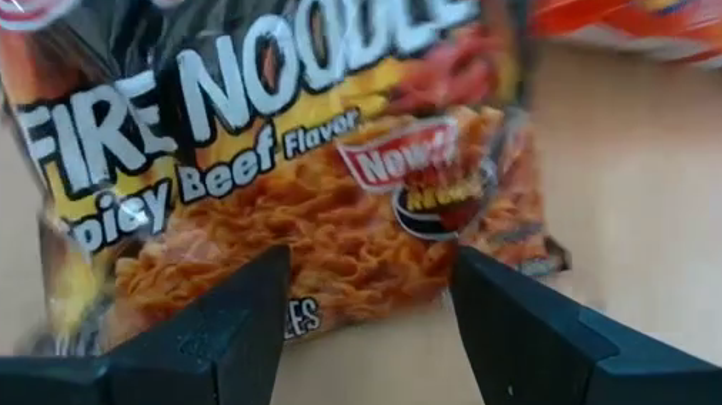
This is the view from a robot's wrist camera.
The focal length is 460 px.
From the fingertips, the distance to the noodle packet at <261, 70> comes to 5.0 cm.
